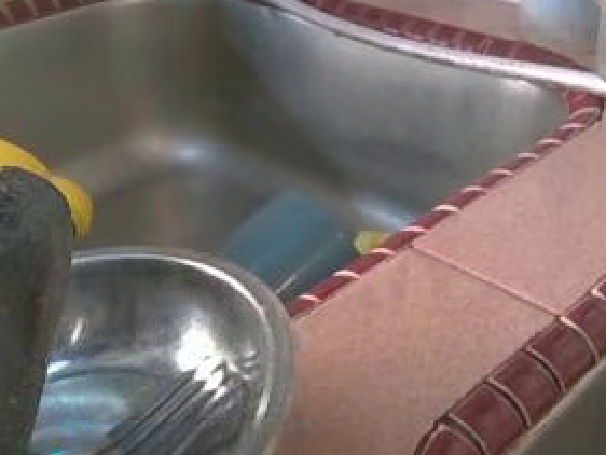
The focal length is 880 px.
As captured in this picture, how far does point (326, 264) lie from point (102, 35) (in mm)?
298

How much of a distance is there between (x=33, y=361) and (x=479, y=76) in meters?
0.430

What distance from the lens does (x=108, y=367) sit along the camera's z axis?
0.814 ft

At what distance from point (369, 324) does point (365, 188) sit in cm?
31.9

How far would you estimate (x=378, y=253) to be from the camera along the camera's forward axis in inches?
12.53

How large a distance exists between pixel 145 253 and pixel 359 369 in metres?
0.072

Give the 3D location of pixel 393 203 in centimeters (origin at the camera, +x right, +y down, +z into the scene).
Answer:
(6.0, -1.7, 57.7)

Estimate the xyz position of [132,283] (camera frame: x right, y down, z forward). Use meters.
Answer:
(-0.050, 0.016, 0.258)

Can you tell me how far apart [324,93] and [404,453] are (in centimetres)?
38.7

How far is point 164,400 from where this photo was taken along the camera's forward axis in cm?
23.4

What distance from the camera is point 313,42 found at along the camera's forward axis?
0.577 metres

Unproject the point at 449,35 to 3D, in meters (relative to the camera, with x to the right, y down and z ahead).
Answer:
(0.087, -0.115, 0.511)

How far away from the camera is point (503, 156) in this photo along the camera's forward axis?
49.2 cm

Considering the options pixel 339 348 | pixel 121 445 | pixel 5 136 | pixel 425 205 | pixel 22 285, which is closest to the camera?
pixel 22 285

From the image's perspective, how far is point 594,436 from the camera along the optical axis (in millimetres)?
286

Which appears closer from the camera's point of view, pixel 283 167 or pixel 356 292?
pixel 356 292

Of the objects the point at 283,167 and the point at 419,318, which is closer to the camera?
the point at 419,318

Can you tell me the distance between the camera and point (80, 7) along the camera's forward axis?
0.630 metres

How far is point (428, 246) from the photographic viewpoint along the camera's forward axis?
318 millimetres

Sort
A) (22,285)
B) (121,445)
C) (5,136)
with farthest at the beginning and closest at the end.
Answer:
(5,136), (121,445), (22,285)

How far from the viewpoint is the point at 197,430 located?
22.2cm

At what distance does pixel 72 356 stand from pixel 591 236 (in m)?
0.187

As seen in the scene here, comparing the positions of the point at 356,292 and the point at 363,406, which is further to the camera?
the point at 356,292
